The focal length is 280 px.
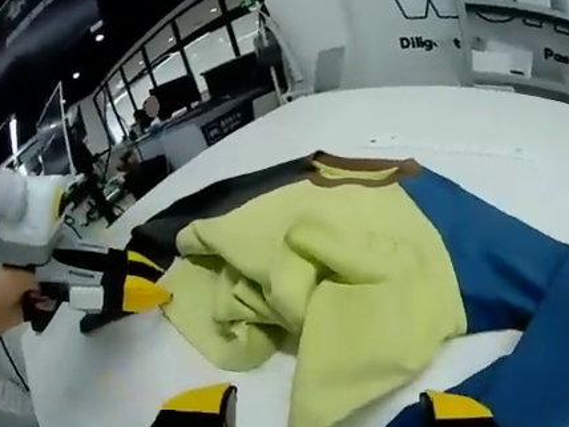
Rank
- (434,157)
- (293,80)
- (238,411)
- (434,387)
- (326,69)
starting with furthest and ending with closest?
(293,80)
(326,69)
(434,157)
(238,411)
(434,387)

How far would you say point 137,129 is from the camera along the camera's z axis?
10.938 feet

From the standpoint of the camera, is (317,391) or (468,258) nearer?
(317,391)

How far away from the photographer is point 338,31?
1994 mm

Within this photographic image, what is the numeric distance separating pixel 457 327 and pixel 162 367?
21.5 centimetres

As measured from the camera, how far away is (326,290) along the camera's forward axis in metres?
0.153

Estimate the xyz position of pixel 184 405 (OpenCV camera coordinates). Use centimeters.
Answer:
(-3.8, 6.5, 7.8)

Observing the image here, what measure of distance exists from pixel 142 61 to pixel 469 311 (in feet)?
18.724

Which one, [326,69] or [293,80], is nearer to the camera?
[326,69]

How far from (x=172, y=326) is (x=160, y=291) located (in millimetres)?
35

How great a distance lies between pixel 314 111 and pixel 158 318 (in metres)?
0.681

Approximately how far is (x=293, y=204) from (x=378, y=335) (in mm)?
208

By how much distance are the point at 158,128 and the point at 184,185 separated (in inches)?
86.59

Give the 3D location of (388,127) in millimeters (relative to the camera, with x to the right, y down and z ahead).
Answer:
(186, -167, 480)

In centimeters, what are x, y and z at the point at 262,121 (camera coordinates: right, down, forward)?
(-7.3, -28.8, 84.5)

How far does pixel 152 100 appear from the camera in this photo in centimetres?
251.0

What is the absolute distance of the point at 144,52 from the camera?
4.029 metres

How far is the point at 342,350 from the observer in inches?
4.90

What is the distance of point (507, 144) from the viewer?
32.3 cm

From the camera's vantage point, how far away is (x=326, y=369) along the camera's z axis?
0.119 metres

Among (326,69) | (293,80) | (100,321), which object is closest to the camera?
(100,321)

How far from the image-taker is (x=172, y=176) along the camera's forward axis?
2.128ft
